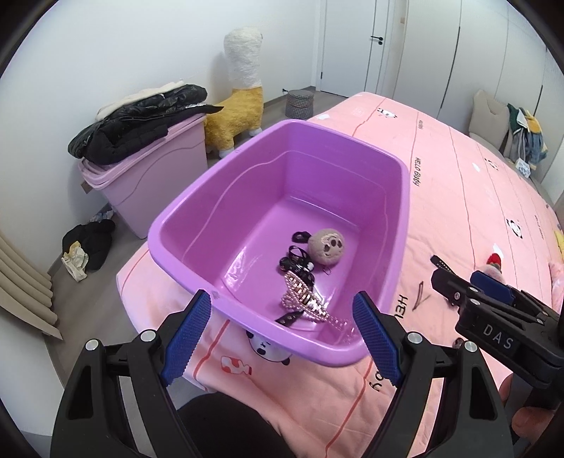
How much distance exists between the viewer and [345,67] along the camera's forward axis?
6.967 ft

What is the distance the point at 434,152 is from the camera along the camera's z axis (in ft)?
2.417

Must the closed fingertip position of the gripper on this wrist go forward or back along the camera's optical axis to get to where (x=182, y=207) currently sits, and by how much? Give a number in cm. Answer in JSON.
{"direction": "forward", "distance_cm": 9.9}

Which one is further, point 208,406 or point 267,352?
point 267,352

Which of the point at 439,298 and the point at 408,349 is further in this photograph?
the point at 439,298

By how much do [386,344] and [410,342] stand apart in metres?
0.010

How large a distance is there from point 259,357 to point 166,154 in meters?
0.960

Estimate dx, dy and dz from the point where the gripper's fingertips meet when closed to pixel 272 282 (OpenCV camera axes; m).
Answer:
(-0.018, 0.047, 0.247)

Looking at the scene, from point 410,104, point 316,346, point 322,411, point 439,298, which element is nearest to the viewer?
point 316,346

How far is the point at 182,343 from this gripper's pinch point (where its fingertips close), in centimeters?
6.9

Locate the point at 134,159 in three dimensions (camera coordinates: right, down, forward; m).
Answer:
(-0.616, -0.319, 0.705)

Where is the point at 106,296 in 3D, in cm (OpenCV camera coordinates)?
(-89.9, 30.8, 80.2)

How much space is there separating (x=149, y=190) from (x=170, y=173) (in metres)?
0.140

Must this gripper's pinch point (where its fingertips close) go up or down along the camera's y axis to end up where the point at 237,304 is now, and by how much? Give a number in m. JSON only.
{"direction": "down", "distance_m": 0.021}

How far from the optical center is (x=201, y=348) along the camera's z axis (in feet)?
0.957

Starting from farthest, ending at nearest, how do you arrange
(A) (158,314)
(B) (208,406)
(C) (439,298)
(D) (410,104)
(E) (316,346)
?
(D) (410,104) > (C) (439,298) > (A) (158,314) > (B) (208,406) > (E) (316,346)

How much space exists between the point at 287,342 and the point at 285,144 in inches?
14.21

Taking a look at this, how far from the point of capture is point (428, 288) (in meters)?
0.380

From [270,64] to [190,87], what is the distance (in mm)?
1410

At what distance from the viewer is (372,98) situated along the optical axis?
3.620 ft

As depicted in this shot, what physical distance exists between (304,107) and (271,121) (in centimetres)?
33.7

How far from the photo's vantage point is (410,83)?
1.451 meters

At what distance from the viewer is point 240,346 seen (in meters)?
0.304

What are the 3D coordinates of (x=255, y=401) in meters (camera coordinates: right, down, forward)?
(-0.040, 0.239, 0.243)

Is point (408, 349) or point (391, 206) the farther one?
point (391, 206)

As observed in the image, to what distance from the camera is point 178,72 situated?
1050 millimetres

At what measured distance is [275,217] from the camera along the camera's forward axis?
0.465 metres
